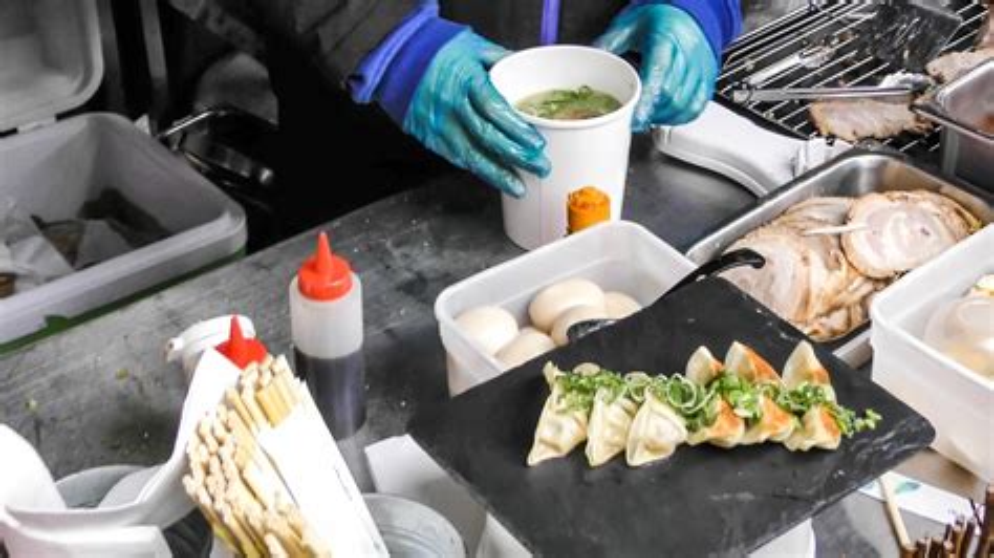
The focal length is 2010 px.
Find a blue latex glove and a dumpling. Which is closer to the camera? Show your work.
Blue latex glove: pixel (474, 116), depth ≈ 158.6 cm
Dumpling: pixel (558, 420), depth ≈ 128.6 cm
Comparison: 128.6 < 158.6
Answer: dumpling
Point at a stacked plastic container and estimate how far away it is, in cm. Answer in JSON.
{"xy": [548, 267], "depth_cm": 148.6}
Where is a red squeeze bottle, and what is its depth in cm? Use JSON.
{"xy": [330, 336], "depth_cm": 139.4}
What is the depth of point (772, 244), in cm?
154.3
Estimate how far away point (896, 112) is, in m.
1.755
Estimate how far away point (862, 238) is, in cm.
155.3
